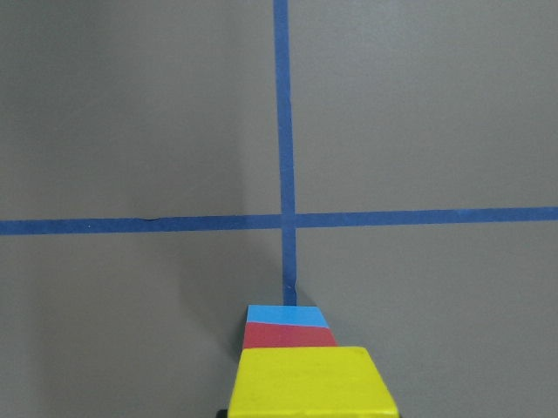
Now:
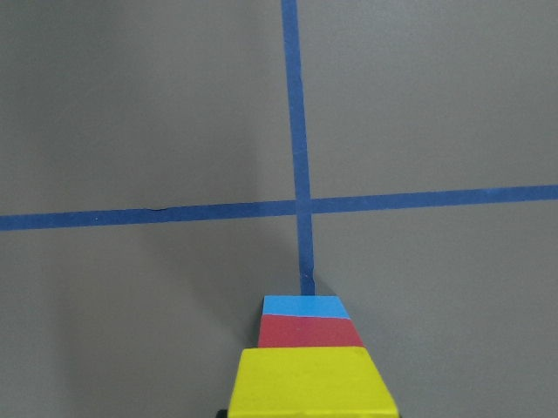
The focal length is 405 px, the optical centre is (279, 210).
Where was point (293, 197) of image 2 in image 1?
[279, 211]
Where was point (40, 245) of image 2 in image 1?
[32, 250]
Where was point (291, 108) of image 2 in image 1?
[280, 128]
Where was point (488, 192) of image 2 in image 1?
[460, 213]
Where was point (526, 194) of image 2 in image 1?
[494, 216]
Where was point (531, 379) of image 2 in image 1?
[497, 389]
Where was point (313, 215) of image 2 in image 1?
[297, 229]
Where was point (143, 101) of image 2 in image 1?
[139, 116]
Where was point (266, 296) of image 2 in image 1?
[250, 305]
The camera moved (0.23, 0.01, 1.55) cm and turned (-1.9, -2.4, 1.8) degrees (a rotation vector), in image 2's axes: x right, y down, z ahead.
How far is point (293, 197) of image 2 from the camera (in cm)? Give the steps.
Match in image 1: (279, 211)
Lens distortion: small
Without the rotation = (279, 211) rotated by (1.9, 2.4, -1.8) degrees = (296, 197)
Disparity in x = 296 − 293 = 3 px, too small to triangulate
Estimated depth ≈ 27.0 cm
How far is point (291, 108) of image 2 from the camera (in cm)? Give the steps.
Match in image 1: (280, 128)
Lens distortion: small
Without the rotation = (280, 128) rotated by (1.9, 2.4, -1.8) degrees = (294, 114)
Disparity in y = 114 − 108 = 6 px, too small to triangulate
Estimated depth ≈ 26.6 cm
